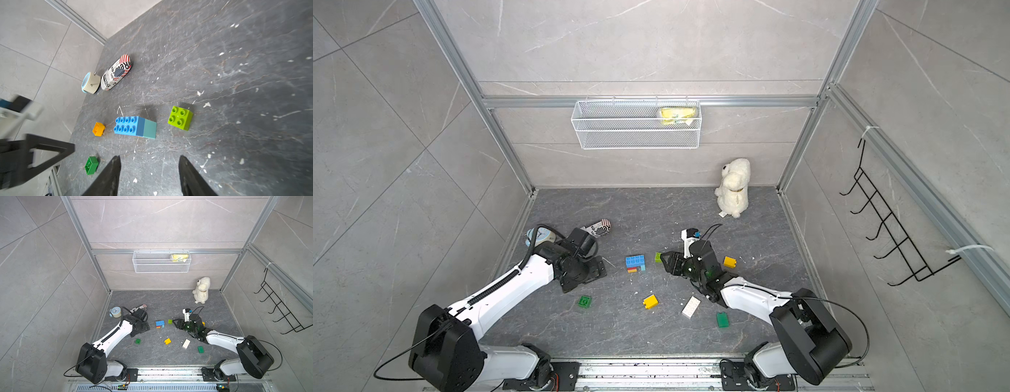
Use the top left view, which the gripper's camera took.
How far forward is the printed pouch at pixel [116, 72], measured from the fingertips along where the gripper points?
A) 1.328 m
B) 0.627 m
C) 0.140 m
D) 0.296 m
D
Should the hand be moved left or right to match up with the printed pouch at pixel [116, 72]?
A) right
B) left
B
